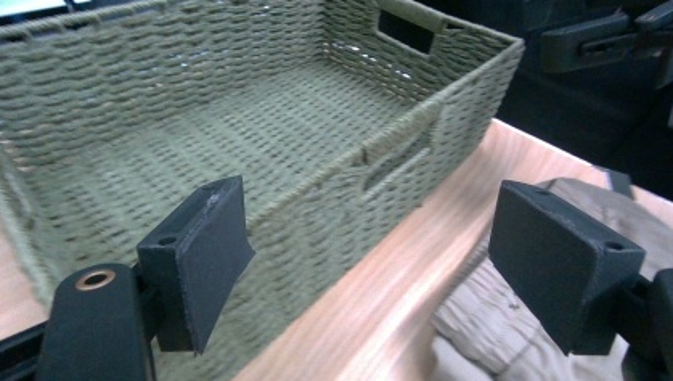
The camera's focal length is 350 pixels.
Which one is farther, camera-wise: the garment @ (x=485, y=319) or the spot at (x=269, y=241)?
Looks like the garment @ (x=485, y=319).
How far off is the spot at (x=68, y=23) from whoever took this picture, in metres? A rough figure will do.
The camera is 0.27 m from the spot at (x=68, y=23).
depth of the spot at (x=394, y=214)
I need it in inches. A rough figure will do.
The depth is 11 in.
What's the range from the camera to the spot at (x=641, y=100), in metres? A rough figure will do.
The camera is 0.96 m from the spot at (x=641, y=100).
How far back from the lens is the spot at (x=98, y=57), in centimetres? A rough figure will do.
Around 29 cm.
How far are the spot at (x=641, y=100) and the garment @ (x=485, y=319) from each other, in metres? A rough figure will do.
That's roughly 1.12 m.
